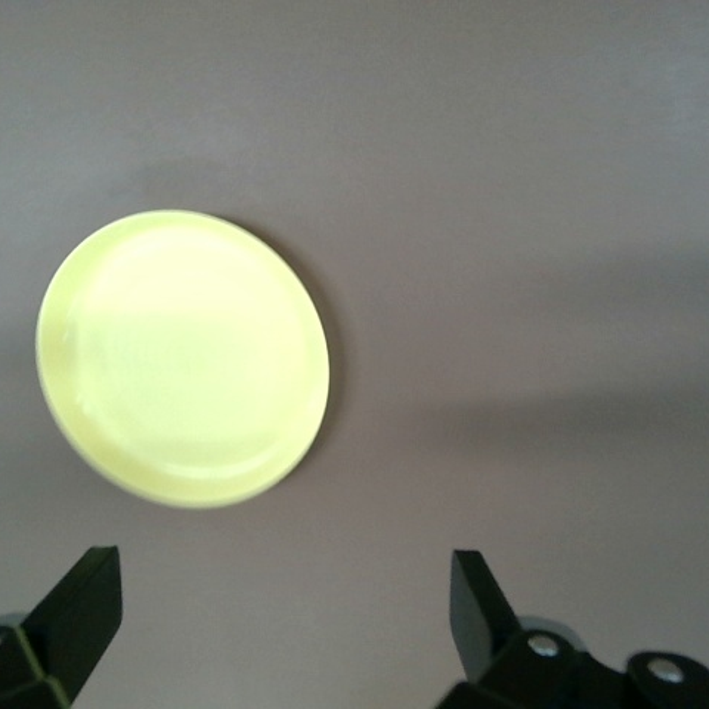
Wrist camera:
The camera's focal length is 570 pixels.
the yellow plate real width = 18.5 centimeters.
